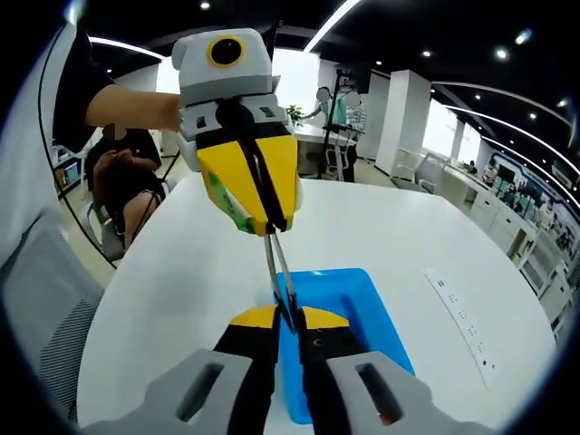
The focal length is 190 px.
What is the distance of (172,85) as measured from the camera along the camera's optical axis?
2.940 m

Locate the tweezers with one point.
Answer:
(274, 263)

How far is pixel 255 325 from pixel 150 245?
31.5 cm

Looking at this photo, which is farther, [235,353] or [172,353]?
[172,353]

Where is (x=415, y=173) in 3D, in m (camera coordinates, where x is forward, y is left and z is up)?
(2.067, -1.623, 0.623)

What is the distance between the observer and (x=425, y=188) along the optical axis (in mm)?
1775

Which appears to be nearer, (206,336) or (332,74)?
(206,336)

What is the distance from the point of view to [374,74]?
3237mm

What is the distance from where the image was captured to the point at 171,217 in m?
0.364

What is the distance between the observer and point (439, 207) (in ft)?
2.045

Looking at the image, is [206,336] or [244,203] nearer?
[244,203]

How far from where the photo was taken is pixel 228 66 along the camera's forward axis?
4.09 inches

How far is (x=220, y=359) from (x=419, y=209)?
2.307 ft

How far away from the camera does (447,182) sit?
7.134 ft

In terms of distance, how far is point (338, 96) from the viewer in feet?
4.911

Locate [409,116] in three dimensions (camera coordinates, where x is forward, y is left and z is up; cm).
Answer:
(292.6, -240.2, 213.5)

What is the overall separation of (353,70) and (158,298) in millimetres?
1939

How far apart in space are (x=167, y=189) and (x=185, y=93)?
97.6 centimetres
